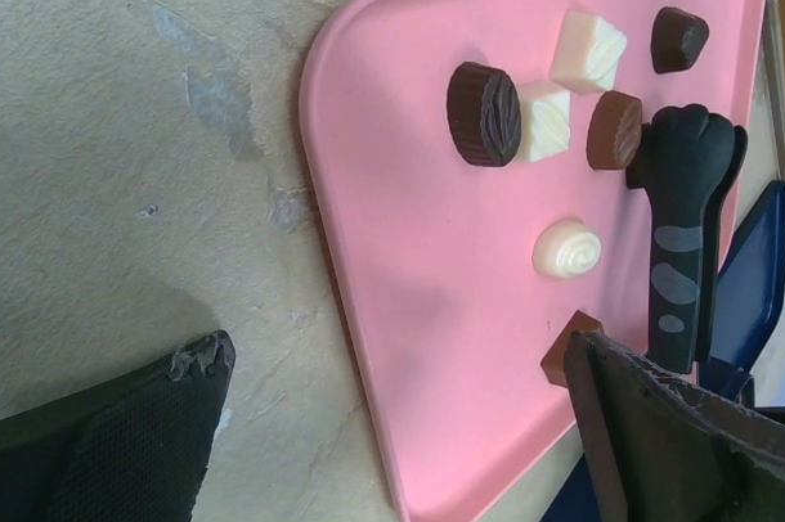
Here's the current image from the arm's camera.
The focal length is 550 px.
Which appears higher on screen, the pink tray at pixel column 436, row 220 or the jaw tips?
In the camera image, the pink tray at pixel column 436, row 220 appears higher than the jaw tips.
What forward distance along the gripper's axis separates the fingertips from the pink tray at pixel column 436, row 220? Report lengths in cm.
Around 5.8 cm forward.
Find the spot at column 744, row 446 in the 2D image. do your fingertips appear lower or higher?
In the 2D image, the fingertips appear higher than the spot at column 744, row 446.
